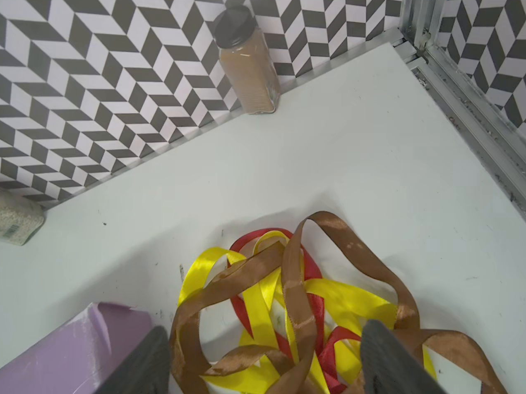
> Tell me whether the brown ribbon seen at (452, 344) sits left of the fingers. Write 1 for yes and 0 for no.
0
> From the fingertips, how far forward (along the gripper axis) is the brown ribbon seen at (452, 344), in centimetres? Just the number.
6.0
